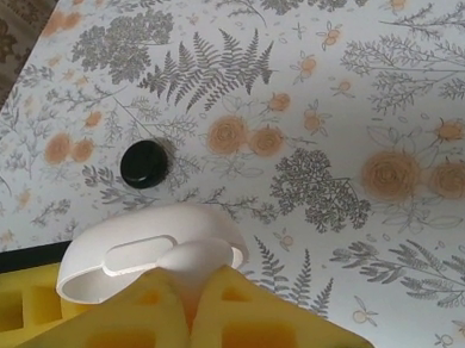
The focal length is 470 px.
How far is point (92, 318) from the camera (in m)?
0.07
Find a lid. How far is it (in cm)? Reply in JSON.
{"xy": [146, 160], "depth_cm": 44.7}
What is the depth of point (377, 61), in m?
0.40
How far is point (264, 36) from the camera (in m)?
0.47
